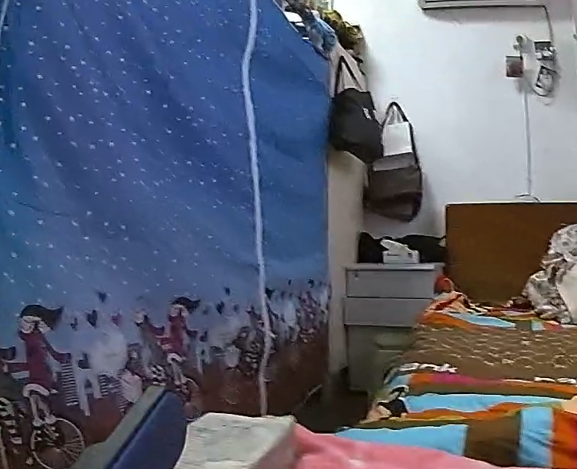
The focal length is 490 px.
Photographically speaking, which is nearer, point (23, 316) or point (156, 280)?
point (23, 316)

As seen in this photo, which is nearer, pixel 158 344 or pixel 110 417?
pixel 110 417

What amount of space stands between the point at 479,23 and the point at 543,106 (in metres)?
0.64

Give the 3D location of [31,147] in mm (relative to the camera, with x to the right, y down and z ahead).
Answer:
(-403, -134, 678)

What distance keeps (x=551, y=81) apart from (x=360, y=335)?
1.75 m

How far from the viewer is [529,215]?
2.31 metres

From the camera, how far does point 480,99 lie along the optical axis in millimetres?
2529

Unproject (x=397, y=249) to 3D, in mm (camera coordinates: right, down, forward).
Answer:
(520, 69, 2306)

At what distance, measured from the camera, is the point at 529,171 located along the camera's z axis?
241.2 centimetres

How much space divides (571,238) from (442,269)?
68.1 cm

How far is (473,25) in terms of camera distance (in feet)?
8.37

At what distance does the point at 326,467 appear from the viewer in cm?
35.9

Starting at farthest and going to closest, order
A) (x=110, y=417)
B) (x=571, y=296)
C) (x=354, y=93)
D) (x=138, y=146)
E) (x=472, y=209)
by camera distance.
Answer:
(x=472, y=209) → (x=354, y=93) → (x=571, y=296) → (x=138, y=146) → (x=110, y=417)

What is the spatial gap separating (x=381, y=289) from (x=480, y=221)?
682 mm

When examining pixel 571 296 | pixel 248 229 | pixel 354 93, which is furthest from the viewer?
pixel 354 93

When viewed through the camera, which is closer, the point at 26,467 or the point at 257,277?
the point at 26,467

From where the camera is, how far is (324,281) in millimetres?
1833

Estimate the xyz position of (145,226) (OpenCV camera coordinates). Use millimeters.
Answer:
(-271, -16, 901)

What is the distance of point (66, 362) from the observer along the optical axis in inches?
27.97

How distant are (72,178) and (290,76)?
1028 millimetres

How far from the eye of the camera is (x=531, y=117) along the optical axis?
2414 mm

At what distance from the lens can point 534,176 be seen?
94.47 inches

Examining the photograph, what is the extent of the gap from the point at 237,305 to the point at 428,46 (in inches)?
84.94
